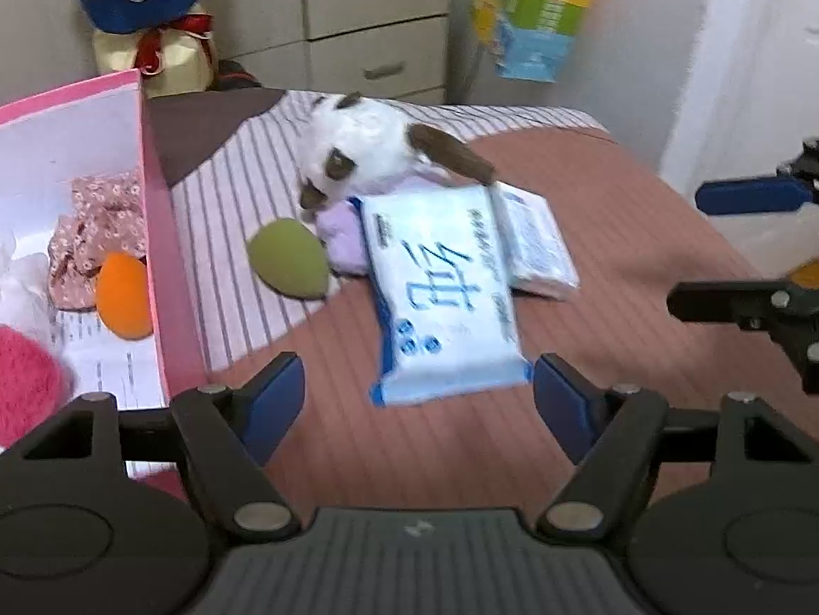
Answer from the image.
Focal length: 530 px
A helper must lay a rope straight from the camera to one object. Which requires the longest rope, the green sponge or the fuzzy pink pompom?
The green sponge
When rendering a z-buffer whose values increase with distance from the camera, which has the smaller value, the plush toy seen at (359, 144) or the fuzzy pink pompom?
The fuzzy pink pompom
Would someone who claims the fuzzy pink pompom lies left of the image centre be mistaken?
No
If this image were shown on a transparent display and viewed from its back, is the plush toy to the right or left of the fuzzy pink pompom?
Left
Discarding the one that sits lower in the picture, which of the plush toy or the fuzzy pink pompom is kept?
The plush toy
